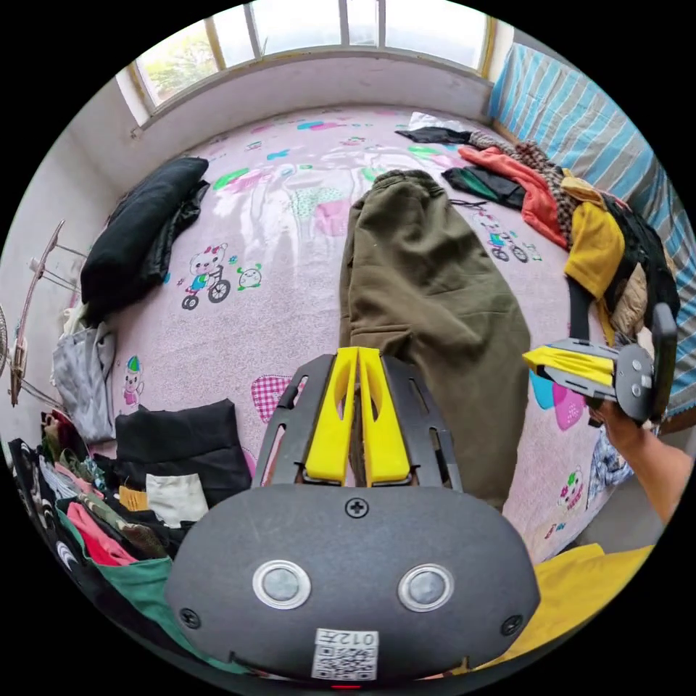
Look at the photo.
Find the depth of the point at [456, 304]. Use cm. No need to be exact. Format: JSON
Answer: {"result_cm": 29}
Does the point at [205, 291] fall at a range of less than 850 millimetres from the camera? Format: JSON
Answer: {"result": true}
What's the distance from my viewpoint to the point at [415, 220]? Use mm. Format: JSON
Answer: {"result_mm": 304}
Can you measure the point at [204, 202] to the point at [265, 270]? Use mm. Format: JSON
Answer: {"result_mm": 465}
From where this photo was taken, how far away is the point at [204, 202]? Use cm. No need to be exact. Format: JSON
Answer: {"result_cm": 45}
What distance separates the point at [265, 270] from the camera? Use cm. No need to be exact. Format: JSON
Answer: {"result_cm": 37}
